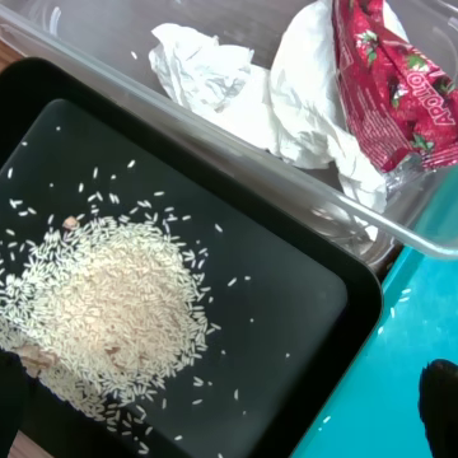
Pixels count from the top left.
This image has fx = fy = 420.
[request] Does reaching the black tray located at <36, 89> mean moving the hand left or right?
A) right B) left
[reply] B) left
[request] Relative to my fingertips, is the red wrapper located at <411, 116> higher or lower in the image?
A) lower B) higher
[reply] B) higher
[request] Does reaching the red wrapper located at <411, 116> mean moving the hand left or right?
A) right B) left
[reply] A) right
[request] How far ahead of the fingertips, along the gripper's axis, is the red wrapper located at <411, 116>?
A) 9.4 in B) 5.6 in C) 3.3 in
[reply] B) 5.6 in
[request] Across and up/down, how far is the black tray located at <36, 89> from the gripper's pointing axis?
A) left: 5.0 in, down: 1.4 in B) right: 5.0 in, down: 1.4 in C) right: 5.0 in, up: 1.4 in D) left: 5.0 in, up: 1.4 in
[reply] D) left: 5.0 in, up: 1.4 in
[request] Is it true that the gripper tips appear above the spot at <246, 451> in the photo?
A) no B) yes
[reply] B) yes
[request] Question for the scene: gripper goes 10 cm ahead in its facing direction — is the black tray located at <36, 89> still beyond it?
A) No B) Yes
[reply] B) Yes
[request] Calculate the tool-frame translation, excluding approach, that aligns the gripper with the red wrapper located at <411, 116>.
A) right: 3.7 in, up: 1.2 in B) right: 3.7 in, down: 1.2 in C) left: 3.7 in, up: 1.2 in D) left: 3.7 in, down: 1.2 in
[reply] A) right: 3.7 in, up: 1.2 in
